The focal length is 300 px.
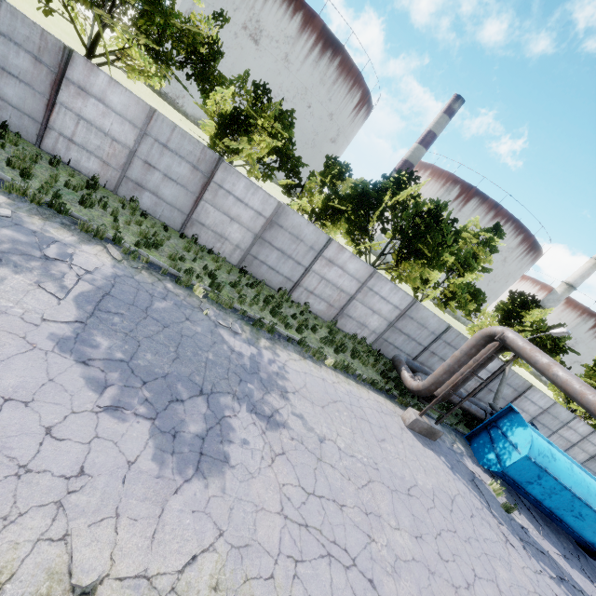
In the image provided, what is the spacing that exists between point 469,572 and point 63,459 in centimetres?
965

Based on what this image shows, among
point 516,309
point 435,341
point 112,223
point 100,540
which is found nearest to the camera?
point 100,540

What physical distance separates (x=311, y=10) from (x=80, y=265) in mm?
74938

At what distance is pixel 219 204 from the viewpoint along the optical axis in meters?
12.8

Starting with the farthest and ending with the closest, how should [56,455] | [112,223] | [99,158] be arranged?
[99,158], [112,223], [56,455]

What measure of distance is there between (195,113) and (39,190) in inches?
2675

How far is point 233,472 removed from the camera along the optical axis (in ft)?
18.8

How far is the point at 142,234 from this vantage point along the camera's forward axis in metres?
10.7

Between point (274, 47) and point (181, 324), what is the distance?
72.5 meters

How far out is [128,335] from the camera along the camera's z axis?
6.81 metres

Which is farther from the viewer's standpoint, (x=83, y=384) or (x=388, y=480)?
(x=388, y=480)

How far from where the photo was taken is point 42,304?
19.9 feet

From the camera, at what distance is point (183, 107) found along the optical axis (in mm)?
64250

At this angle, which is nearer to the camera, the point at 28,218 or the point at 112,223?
the point at 28,218

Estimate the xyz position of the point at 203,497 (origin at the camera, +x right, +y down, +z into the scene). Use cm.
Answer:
(-160, 338, 504)

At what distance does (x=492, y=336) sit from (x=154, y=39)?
1675 centimetres

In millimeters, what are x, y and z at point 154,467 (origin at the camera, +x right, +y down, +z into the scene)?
(-2386, 2803, 4941)

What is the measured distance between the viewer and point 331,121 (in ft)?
235

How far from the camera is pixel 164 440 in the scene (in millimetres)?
5398

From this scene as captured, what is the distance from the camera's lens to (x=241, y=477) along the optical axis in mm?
5773

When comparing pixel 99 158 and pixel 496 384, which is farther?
pixel 496 384

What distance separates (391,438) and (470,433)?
683 centimetres

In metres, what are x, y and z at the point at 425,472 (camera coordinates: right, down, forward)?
(4.31, 5.91, 10.09)
